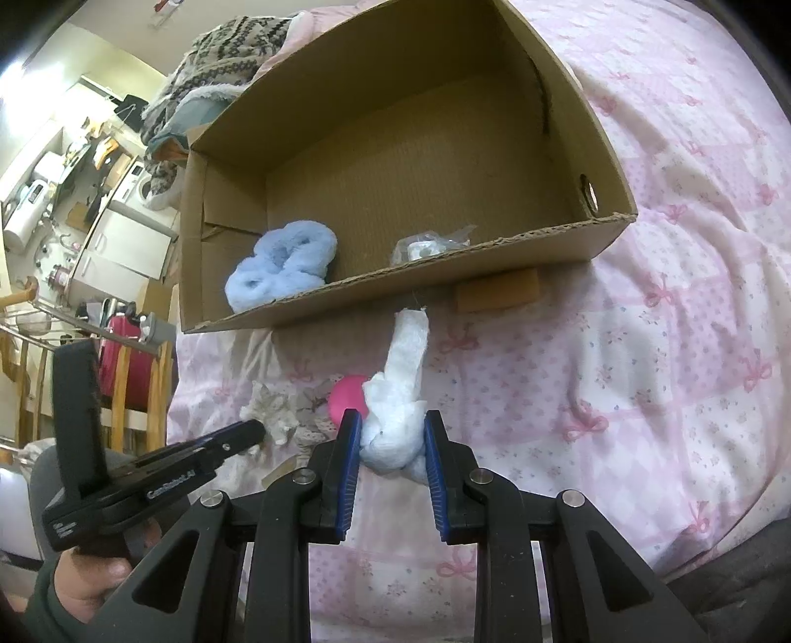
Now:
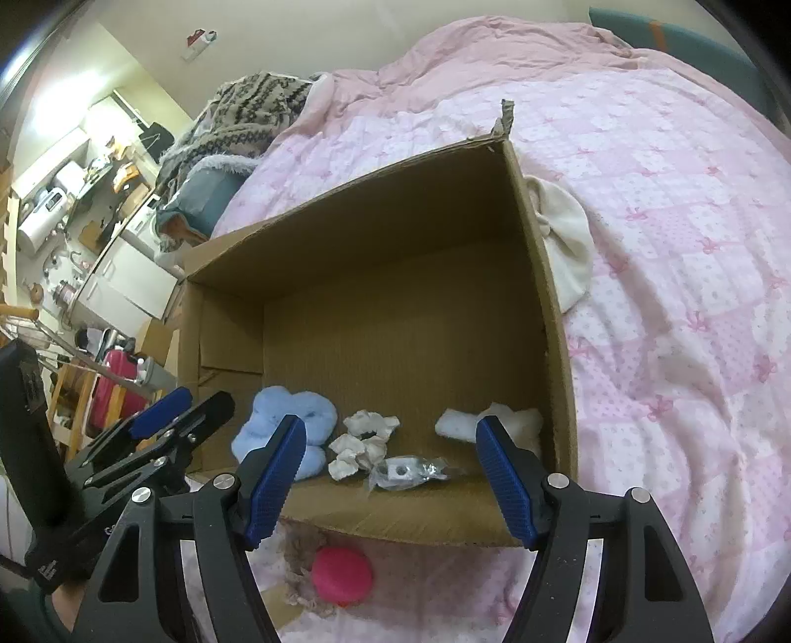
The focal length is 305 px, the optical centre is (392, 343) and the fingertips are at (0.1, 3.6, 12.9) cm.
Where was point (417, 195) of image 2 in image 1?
[410, 26]
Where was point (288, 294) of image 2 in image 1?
[290, 157]
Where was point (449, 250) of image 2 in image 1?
[445, 86]
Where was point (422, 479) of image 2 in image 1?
[447, 252]
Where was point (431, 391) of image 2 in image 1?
[443, 197]
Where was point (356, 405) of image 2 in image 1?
[364, 227]
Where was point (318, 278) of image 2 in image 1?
[319, 131]
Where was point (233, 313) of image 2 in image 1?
[235, 180]
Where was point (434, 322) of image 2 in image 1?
[438, 141]
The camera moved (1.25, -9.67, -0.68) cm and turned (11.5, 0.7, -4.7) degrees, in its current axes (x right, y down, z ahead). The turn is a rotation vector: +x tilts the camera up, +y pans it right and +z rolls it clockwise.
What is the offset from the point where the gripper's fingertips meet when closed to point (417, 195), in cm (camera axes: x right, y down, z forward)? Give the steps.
Same point in image 1: (410, 26)
Lens distortion: too large to triangulate
Depth ≈ 16.4 cm
Right of the camera ≈ 1.5 cm
Down from the camera ≈ -8.7 cm
Offset = (right, down, depth) - fingertips = (1.5, -8.7, 16.4) - (0.1, 3.6, 12.9) = (1.4, -12.3, 3.5) cm
Would the fingertips close on that exact spot? no
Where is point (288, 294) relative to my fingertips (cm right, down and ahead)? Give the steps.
Same point in image 1: (290, 157)
Lens distortion: too large to triangulate
Depth ≈ 30.6 cm
Right of the camera ≈ -11.0 cm
Down from the camera ≈ -5.2 cm
Offset = (right, down, depth) - fingertips = (-11.0, -5.2, 30.6) - (0.1, 3.6, 12.9) = (-11.1, -8.8, 17.7) cm
Would the fingertips close on that exact spot? no
